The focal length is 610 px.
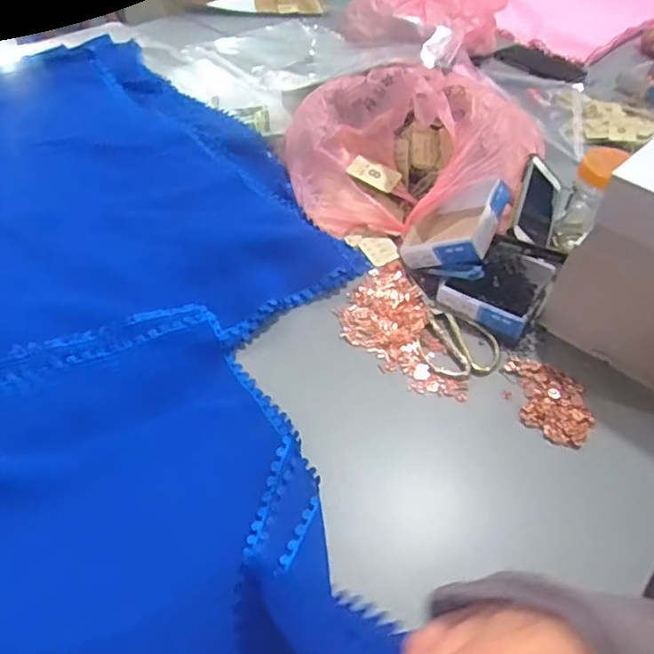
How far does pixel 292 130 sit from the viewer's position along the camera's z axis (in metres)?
0.789

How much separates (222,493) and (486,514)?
239 mm

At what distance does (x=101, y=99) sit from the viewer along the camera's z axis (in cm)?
87.8

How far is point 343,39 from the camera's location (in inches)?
42.75

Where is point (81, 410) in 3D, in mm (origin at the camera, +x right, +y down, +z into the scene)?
(-220, 74, 543)

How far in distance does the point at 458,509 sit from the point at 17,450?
390 millimetres

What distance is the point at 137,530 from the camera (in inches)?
20.46

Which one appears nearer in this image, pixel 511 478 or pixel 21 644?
pixel 21 644

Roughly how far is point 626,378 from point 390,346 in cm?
23.9

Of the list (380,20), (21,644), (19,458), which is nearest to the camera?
(21,644)

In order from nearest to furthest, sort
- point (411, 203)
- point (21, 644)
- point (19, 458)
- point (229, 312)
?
point (21, 644) < point (19, 458) < point (229, 312) < point (411, 203)

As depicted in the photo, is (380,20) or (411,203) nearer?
(411,203)

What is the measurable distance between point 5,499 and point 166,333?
0.195 meters

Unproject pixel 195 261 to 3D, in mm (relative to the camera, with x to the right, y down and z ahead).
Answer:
(-143, -71, 658)

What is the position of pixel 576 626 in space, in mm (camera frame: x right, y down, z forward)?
(79, 95, 192)

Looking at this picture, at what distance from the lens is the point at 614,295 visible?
1.983 feet

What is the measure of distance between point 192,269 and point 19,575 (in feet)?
1.065

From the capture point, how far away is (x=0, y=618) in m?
0.465

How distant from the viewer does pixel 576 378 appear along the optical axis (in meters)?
0.612

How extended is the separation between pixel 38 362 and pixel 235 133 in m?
0.426

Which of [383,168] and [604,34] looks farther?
[604,34]

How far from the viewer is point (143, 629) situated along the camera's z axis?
1.607 feet

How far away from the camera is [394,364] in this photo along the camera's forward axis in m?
0.612
